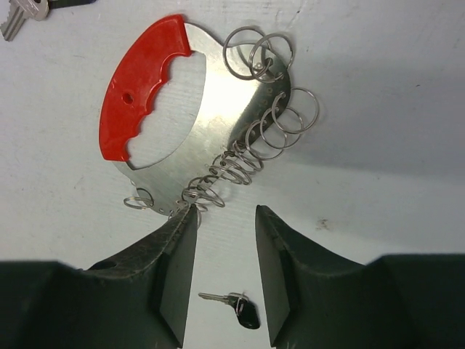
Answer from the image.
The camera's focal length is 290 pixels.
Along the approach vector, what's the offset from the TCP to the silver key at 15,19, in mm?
99 mm or so.

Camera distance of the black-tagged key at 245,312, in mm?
I'd say 274 mm.

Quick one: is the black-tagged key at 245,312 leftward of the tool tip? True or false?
false

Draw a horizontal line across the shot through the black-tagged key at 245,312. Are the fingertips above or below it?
The fingertips appear above the black-tagged key at 245,312 in the shot.

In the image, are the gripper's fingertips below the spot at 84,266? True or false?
False.

